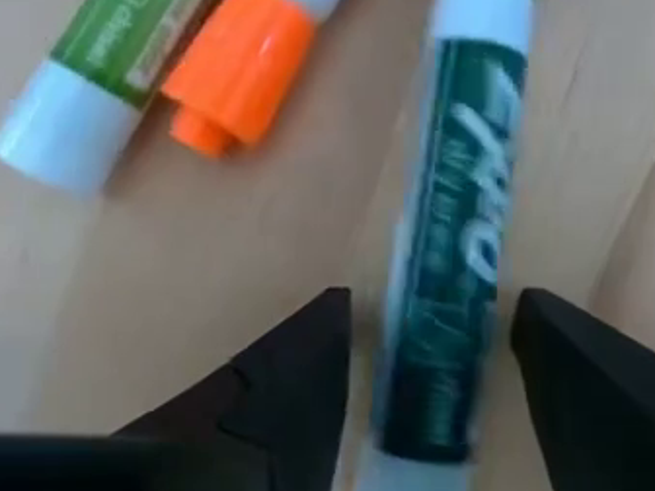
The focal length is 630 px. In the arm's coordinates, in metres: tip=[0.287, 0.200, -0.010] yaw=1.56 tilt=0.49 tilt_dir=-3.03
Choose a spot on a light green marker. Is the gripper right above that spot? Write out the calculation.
Light green marker: pixel (139, 16)
Where the gripper would land: (436, 316)
Gap right in the image ≈ -0.048 m
Gap up in the image ≈ 0.049 m
Image right, in the arm's axes = (cos(yaw), sin(yaw)) = (cos(1.56), sin(1.56)) = (0.011, 1.000)
Image up, in the arm's axes = (-sin(yaw), cos(yaw)) = (-1.000, 0.011)
Move = gap right × image right + gap up × image up = -0.048 × (0.011, 1.000) + 0.049 × (-1.000, 0.011) = (-0.050, -0.047) m
Goal = tip + move = (0.287, 0.200) + (-0.050, -0.047) = (0.237, 0.153) m
Length of the move = √((-0.050)² + (-0.047)²) = 0.069 m
Lined up (within 0.02 m)? 0.069 ≥ 0.02, so no
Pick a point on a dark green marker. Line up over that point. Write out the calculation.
Dark green marker: pixel (461, 221)
Where the gripper would land: (436, 316)
Gap right in the image ≈ 0.004 m
Gap up in the image ≈ 0.015 m
Image right, in the arm's axes = (cos(yaw), sin(yaw)) = (cos(1.56), sin(1.56)) = (0.011, 1.000)
Image up, in the arm's axes = (-sin(yaw), cos(yaw)) = (-1.000, 0.011)
Move = gap right × image right + gap up × image up = 0.004 × (0.011, 1.000) + 0.015 × (-1.000, 0.011) = (-0.015, 0.004) m
Goal = tip + move = (0.287, 0.200) + (-0.015, 0.004) = (0.272, 0.204) m
Length of the move = √((-0.015)² + 0.004²) = 0.016 m
Lined up before moving (within 0.02 m)? 0.016 < 0.02, so yes
